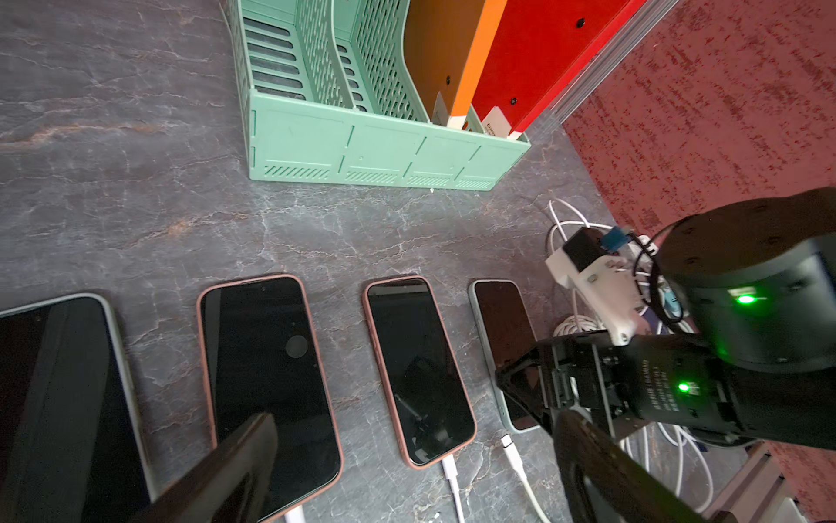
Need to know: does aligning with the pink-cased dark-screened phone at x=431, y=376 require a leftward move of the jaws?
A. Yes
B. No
B
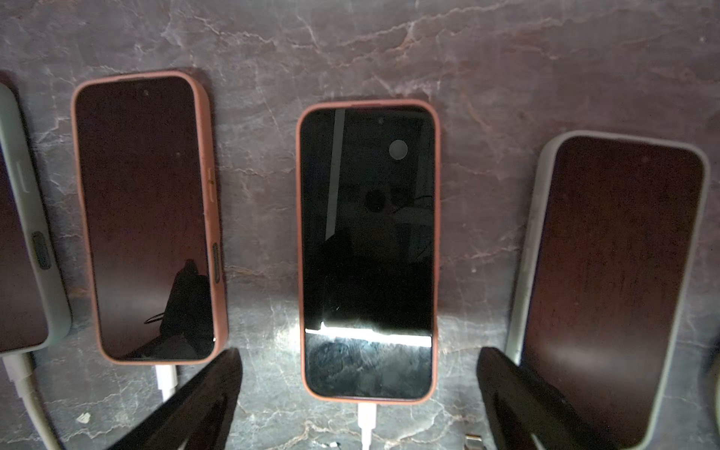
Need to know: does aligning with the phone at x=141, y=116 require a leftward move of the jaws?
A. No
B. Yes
B
